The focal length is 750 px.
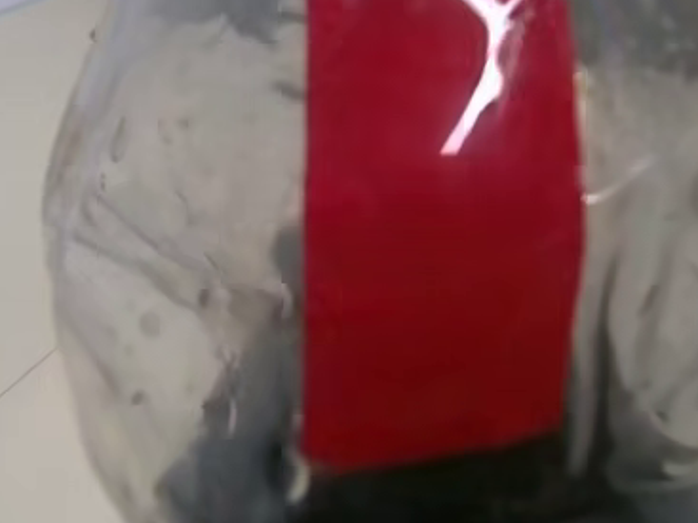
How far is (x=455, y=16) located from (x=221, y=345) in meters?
0.108

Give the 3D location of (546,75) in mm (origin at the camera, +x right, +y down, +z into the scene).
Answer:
(21, -20, 80)

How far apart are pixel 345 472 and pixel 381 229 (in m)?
0.026

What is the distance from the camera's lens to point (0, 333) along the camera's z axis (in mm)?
314

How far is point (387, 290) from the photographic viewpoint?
0.082 meters

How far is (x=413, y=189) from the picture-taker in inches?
3.17

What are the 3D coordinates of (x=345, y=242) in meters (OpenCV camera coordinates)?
(0.000, -0.002, 0.083)

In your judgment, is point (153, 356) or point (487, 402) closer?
point (487, 402)

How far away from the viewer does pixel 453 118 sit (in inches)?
3.13

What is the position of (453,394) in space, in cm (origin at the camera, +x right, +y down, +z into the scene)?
(1.1, 1.5, 8.2)

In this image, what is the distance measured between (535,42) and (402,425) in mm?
44

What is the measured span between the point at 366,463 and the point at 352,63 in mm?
44

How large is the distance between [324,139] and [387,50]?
0.012 metres

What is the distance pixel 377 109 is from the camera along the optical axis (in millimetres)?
82

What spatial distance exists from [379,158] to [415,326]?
0.061ft

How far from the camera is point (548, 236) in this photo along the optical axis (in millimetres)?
80

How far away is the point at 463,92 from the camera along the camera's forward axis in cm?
8.0

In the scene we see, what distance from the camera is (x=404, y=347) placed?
8.2cm

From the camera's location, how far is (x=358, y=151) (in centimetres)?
8.3
